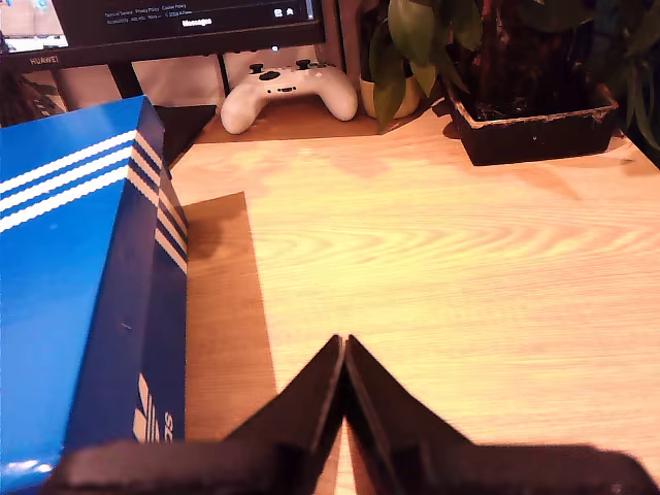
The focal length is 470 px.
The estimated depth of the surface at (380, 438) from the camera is 8 cm.
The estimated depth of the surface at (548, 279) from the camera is 30 cm.
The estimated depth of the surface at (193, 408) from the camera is 26 cm.
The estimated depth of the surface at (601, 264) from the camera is 31 cm.
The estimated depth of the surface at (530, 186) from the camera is 39 cm.
